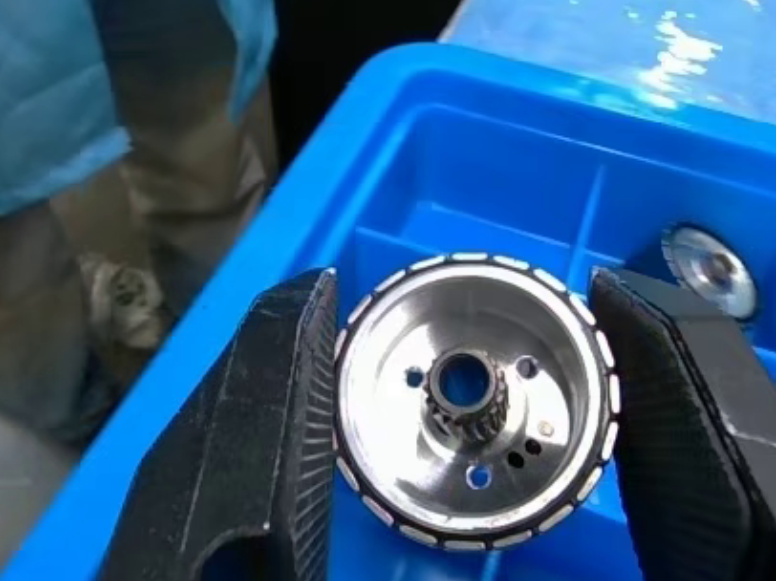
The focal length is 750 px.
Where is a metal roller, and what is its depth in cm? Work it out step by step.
Location: (476, 394)
Edge pixels: (477, 255), (477, 549)
Span in pixels = 549 - 255 = 294 px
True span: about 3.4 cm
Distance from the camera = focal length * true span / span in pixels = 750 * 3.4 / 294 = 8.7 cm
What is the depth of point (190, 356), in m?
0.15
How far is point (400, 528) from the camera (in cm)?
8.5
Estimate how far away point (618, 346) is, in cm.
9.0
